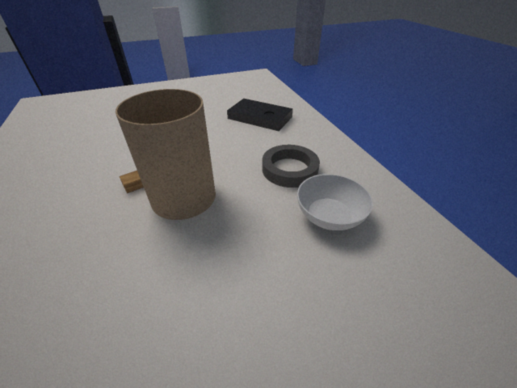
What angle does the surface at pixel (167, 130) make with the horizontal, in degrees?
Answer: 90
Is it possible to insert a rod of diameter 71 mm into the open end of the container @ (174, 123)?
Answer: Yes.
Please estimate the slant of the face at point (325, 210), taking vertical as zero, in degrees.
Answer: 90
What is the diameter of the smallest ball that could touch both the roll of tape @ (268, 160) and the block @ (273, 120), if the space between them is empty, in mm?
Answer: 98
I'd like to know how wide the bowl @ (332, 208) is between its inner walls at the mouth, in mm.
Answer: 110
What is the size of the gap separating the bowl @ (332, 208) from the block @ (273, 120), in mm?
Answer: 231
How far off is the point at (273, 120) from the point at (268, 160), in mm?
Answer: 169
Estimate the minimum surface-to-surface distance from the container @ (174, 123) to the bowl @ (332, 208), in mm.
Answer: 141
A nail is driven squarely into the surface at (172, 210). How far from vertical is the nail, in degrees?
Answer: 89
